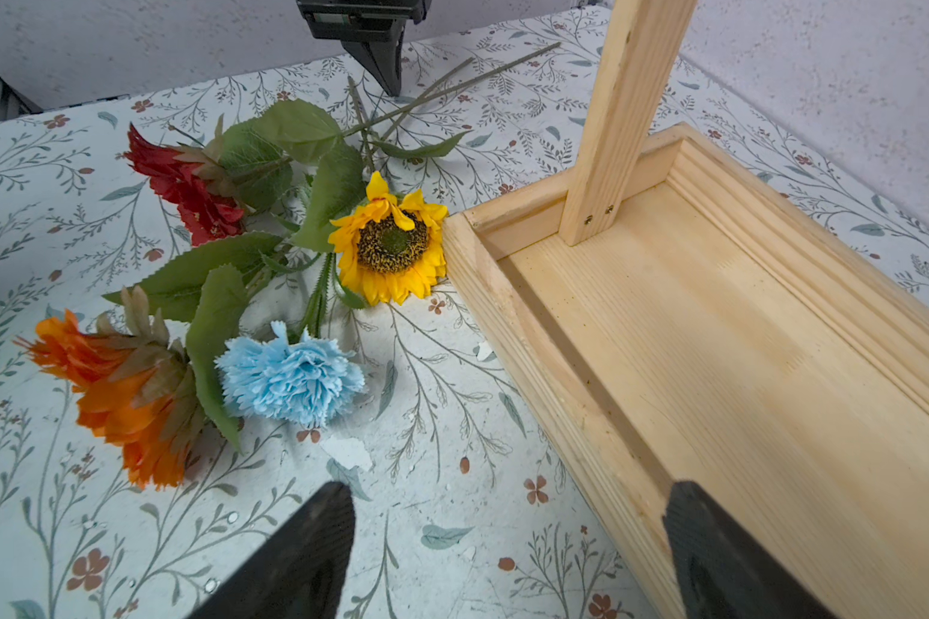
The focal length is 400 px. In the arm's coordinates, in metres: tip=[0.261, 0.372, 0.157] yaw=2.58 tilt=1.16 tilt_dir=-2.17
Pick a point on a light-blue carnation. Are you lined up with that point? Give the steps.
Light-blue carnation: pixel (290, 375)
Going straight down, the gripper lands at: (490, 576)
Offset right in the picture ≈ -0.105 m
Offset up in the picture ≈ 0.071 m
Picture right, in the arm's axes = (cos(yaw), sin(yaw)) = (cos(2.58), sin(2.58)) = (-0.846, 0.533)
Picture up, in the arm's axes = (-sin(yaw), cos(yaw)) = (-0.533, -0.846)
Move = offset right × picture right + offset up × picture up = -0.105 × (-0.846, 0.533) + 0.071 × (-0.533, -0.846) = (0.051, -0.116) m
New position = tip + move = (0.261, 0.372) + (0.051, -0.116) = (0.312, 0.256) m
Distance to move = √(0.051² + (-0.116)²) = 0.127 m
Lined up (within 0.02 m)? 0.127 ≥ 0.02, so no
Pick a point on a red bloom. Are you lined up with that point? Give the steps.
Red bloom: pixel (183, 185)
Going straight down, the gripper lands at: (490, 576)
Offset right in the picture ≈ -0.203 m
Offset up in the picture ≈ 0.180 m
Picture right, in the arm's axes = (cos(yaw), sin(yaw)) = (cos(2.58), sin(2.58)) = (-0.846, 0.533)
Picture up, in the arm's axes = (-sin(yaw), cos(yaw)) = (-0.533, -0.846)
Move = offset right × picture right + offset up × picture up = -0.203 × (-0.846, 0.533) + 0.180 × (-0.533, -0.846) = (0.076, -0.260) m
New position = tip + move = (0.261, 0.372) + (0.076, -0.260) = (0.337, 0.112) m
Distance to move = √(0.076² + (-0.260)²) = 0.271 m
Lined up (within 0.02 m)? 0.271 ≥ 0.02, so no
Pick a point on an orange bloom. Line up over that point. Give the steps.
Orange bloom: pixel (117, 386)
Going straight down, the gripper lands at: (490, 576)
Offset right in the picture ≈ -0.165 m
Offset up in the picture ≈ 0.053 m
Picture right, in the arm's axes = (cos(yaw), sin(yaw)) = (cos(2.58), sin(2.58)) = (-0.846, 0.533)
Picture up, in the arm's axes = (-sin(yaw), cos(yaw)) = (-0.533, -0.846)
Move = offset right × picture right + offset up × picture up = -0.165 × (-0.846, 0.533) + 0.053 × (-0.533, -0.846) = (0.111, -0.133) m
New position = tip + move = (0.261, 0.372) + (0.111, -0.133) = (0.372, 0.239) m
Distance to move = √(0.111² + (-0.133)²) = 0.173 m
Lined up already (within 0.02 m)? 0.173 ≥ 0.02, so no
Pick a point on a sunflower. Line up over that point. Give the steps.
Sunflower: pixel (391, 241)
Going straight down, the gripper lands at: (490, 576)
Offset right in the picture ≈ -0.077 m
Offset up in the picture ≈ 0.170 m
Picture right, in the arm's axes = (cos(yaw), sin(yaw)) = (cos(2.58), sin(2.58)) = (-0.846, 0.533)
Picture up, in the arm's axes = (-sin(yaw), cos(yaw)) = (-0.533, -0.846)
Move = offset right × picture right + offset up × picture up = -0.077 × (-0.846, 0.533) + 0.170 × (-0.533, -0.846) = (-0.025, -0.185) m
New position = tip + move = (0.261, 0.372) + (-0.025, -0.185) = (0.236, 0.187) m
Distance to move = √((-0.025)² + (-0.185)²) = 0.187 m
Lined up already (within 0.02 m)? 0.187 ≥ 0.02, so no
